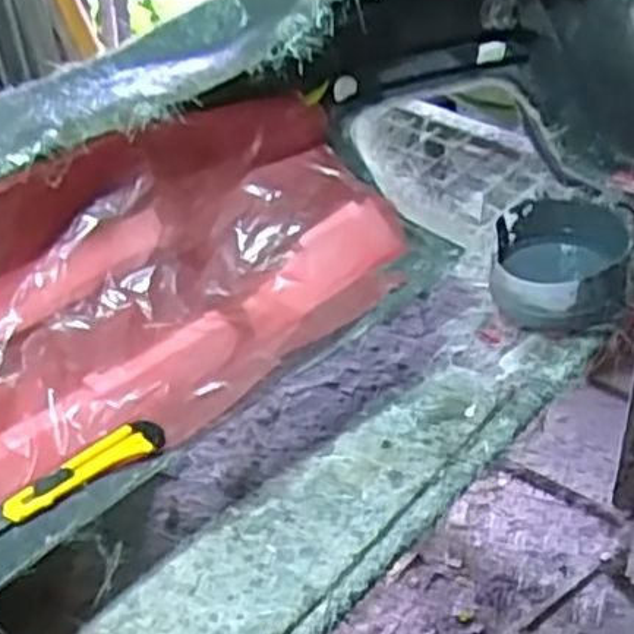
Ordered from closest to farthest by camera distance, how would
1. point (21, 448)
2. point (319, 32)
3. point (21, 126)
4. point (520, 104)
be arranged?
point (21, 448) → point (21, 126) → point (319, 32) → point (520, 104)

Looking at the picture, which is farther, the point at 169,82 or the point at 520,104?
the point at 520,104

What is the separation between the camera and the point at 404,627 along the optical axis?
5.084 ft

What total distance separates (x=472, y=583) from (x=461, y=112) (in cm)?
87.8

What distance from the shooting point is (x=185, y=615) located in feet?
2.517

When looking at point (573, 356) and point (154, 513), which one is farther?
point (573, 356)

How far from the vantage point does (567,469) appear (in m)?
1.870

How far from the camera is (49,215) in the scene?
859 mm

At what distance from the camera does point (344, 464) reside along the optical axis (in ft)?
2.979

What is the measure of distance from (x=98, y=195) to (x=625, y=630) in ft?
4.081

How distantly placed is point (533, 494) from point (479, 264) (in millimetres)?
818

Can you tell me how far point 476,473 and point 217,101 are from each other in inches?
18.81

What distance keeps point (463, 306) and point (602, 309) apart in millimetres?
178

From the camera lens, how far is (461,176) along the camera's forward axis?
1334 mm

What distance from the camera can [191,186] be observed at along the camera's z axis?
0.965m

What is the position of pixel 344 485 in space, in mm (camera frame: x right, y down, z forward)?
(29, 176, 885)

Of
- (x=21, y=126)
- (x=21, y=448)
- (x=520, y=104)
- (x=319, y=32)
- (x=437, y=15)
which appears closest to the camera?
(x=21, y=448)

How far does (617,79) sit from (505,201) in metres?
0.227

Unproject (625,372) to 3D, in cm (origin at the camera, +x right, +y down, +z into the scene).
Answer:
(75.5, 13.5, 205.3)

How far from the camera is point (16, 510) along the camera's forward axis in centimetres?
70.4

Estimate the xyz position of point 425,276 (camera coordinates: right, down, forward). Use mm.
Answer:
(117, -43, 927)

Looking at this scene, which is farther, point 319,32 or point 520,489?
point 520,489

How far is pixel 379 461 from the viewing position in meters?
0.901
